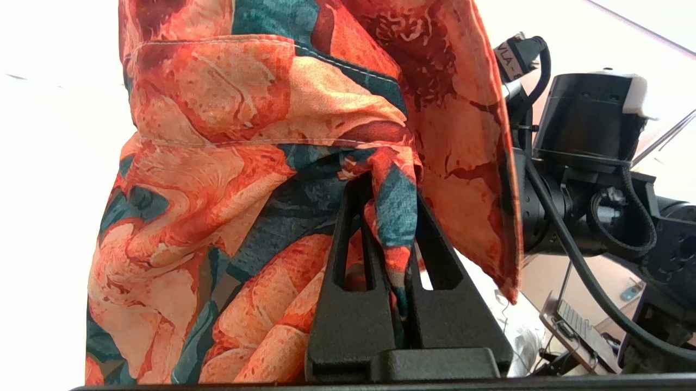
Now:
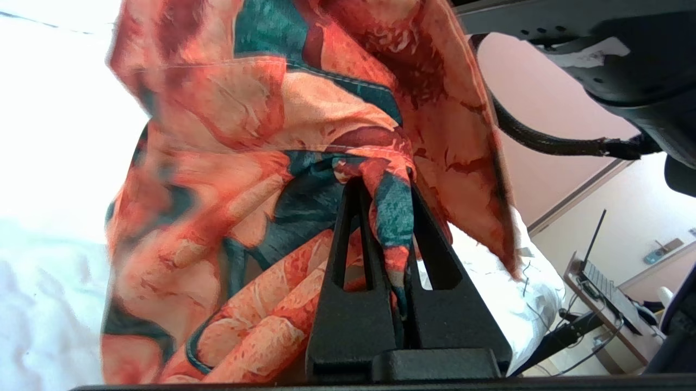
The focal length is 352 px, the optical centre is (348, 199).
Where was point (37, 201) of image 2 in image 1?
[33, 251]
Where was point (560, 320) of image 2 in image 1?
[539, 360]
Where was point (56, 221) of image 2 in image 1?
[51, 270]
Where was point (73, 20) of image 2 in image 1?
[74, 76]
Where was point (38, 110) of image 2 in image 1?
[37, 161]
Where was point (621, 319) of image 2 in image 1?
[595, 358]
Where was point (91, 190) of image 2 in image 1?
[86, 239]
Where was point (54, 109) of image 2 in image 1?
[52, 160]
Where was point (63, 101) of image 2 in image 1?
[62, 152]
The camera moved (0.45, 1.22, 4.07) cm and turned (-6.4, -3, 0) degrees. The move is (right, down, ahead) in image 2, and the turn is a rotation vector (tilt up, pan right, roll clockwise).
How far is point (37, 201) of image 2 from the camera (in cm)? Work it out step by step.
Same point in image 1: (33, 251)
Lens distortion: small
Without the rotation = (33, 251) rotated by (6.4, 3, 0) degrees = (68, 210)
Parallax in x = 68 - 37 = 31 px
Pixels from centre = 68 - 348 = -280 px
Depth = (focal length × move right - pixels from centre × move ahead) / parallax = (352 × 0.45 - (-280) × 4.07) / 31 = (158.4 - (-1139.6)) / 31 = 1298 / 31 = 41.9 cm
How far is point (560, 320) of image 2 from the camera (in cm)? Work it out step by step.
Same point in image 1: (539, 360)
Lens distortion: small
Without the rotation = (539, 360) rotated by (6.4, 3, 0) degrees = (554, 319)
Parallax in x = 554 - 560 = -6 px, too small to triangulate
Depth by eye ≈ 129.0 cm
